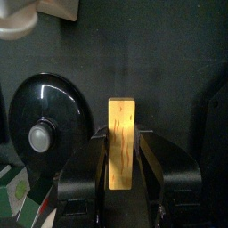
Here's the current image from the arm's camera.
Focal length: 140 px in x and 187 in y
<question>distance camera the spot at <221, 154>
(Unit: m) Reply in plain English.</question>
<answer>The spot at <221, 154> sits 0.172 m from the camera.</answer>
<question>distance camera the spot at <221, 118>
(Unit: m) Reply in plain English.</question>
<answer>The spot at <221, 118> sits 0.164 m from the camera.</answer>
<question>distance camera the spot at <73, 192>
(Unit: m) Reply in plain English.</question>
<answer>The spot at <73, 192> sits 0.070 m from the camera.</answer>
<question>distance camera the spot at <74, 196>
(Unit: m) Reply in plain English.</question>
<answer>The spot at <74, 196> sits 0.070 m from the camera.</answer>
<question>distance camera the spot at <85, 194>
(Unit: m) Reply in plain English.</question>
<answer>The spot at <85, 194> sits 0.070 m from the camera.</answer>
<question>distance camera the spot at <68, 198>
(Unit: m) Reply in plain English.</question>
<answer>The spot at <68, 198> sits 0.071 m from the camera.</answer>
